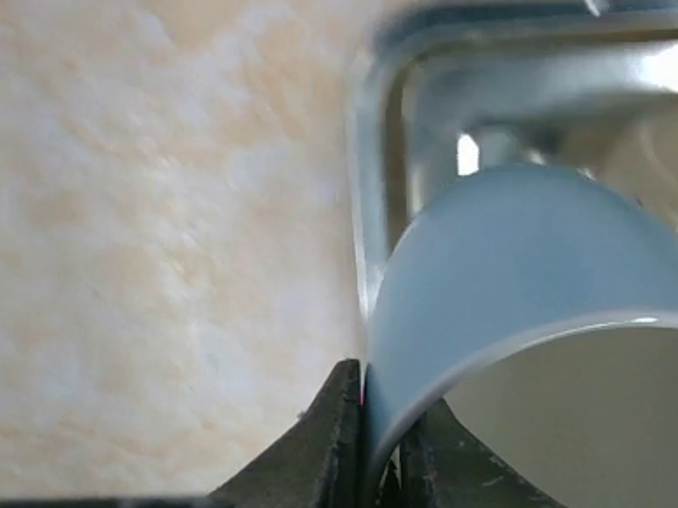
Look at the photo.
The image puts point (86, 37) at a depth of 271 mm.
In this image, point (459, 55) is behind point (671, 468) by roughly 110 mm.
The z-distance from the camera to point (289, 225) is 280 mm.
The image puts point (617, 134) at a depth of 255 mm.
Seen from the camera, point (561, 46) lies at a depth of 249 mm.
